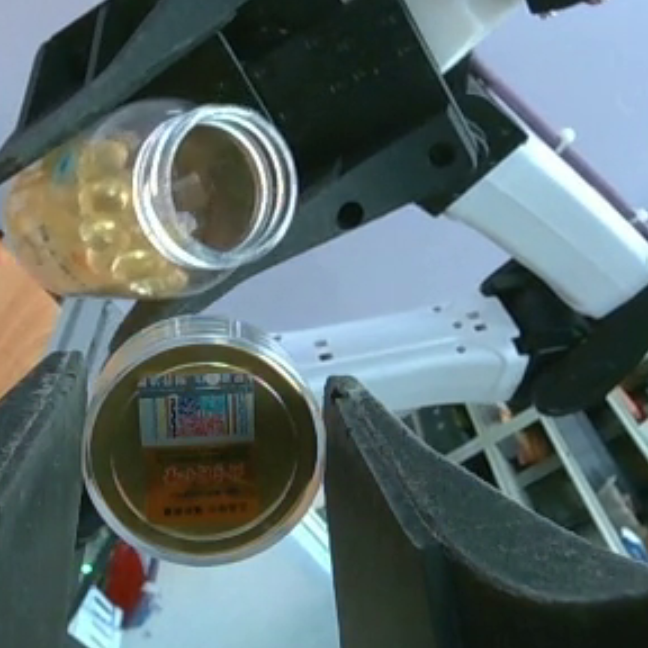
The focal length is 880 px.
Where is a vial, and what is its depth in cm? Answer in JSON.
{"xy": [174, 192], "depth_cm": 20.0}
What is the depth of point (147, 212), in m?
0.20
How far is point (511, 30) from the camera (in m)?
0.73
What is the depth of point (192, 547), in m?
0.14
